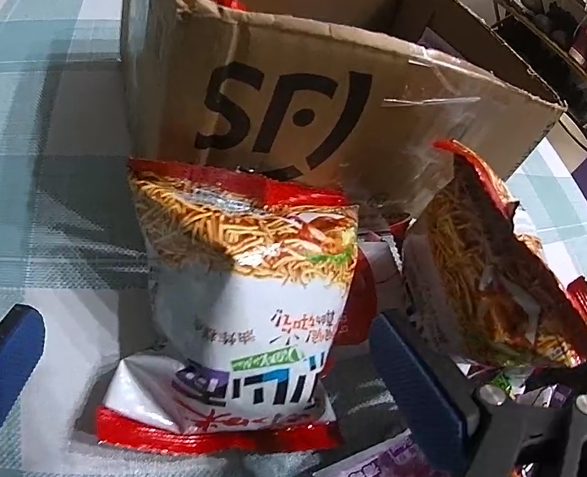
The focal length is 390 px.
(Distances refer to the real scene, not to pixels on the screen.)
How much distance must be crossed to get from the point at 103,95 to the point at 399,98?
0.172 metres

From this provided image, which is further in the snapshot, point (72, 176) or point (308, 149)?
point (72, 176)

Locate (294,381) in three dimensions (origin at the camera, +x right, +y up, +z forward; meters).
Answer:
(0.002, -0.042, 0.110)

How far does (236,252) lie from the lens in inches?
4.12

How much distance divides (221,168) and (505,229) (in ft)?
0.303

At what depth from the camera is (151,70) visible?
0.370 ft

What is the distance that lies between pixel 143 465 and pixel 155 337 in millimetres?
52

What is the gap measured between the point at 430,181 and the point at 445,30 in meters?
0.129

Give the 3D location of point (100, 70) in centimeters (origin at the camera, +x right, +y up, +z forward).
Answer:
(-12.1, 10.8, 21.2)

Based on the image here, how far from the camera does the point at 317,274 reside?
11.7cm

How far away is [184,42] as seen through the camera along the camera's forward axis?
8.5 centimetres

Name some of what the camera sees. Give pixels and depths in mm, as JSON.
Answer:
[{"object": "box", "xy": [281, 103], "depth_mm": 109}, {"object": "large noodle-snack bag", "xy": [249, 300], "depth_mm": 104}]

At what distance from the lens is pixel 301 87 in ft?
0.346

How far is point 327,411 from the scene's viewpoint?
0.135m

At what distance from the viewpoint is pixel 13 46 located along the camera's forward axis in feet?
0.647

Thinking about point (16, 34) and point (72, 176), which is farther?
point (16, 34)

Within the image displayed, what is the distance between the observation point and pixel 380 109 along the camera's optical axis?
12.2cm

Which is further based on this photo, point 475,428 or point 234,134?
point 234,134
